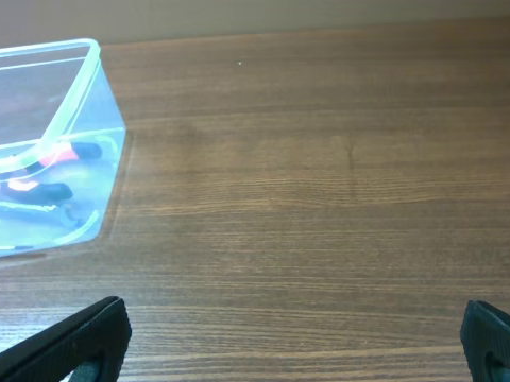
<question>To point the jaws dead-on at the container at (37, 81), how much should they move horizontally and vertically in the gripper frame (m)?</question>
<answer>0.260 m left, then 0.029 m up</answer>
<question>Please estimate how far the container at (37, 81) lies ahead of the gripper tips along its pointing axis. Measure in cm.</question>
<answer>28.2 cm</answer>
